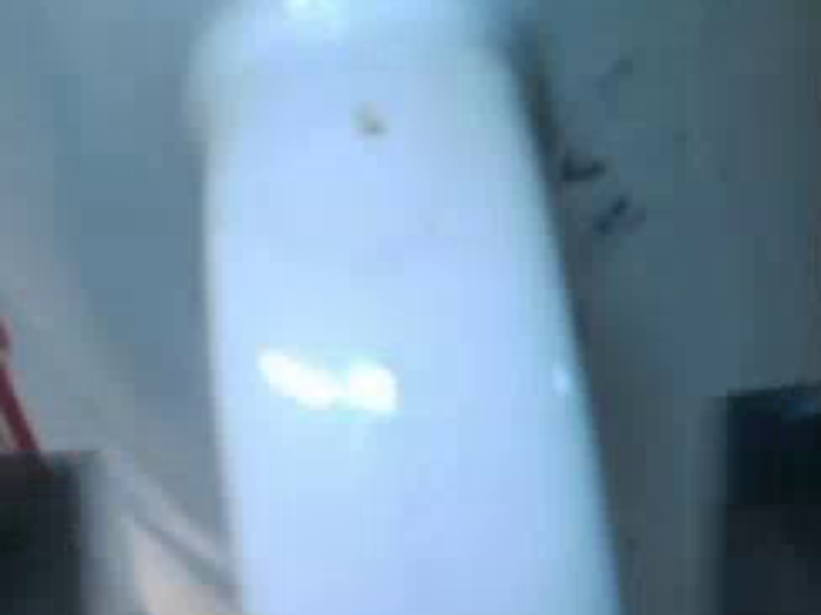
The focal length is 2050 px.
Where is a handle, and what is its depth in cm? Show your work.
Pixel: (402, 344)
Opposite edges: (219, 460), (588, 402)
Size in pixels = √((588 − 219)² + (460 − 402)²) = 374 px
Physical size ≈ 1.6 cm
Distance = focal length × physical size / size in pixels = 2050 × 1.6 / 374 = 8.8 cm
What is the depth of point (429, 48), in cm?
10.2
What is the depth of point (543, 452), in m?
0.088
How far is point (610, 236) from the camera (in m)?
0.121
